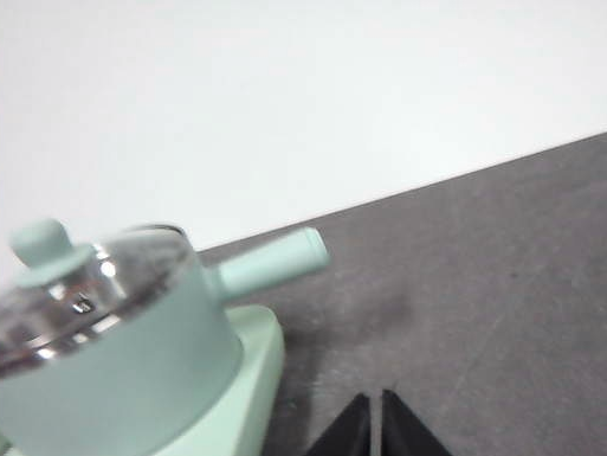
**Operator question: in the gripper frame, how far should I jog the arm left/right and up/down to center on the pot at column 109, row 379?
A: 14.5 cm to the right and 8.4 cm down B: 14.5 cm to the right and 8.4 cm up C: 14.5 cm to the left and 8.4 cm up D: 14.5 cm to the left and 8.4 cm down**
D

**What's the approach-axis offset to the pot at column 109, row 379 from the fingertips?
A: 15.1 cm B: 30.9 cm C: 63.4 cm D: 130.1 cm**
A

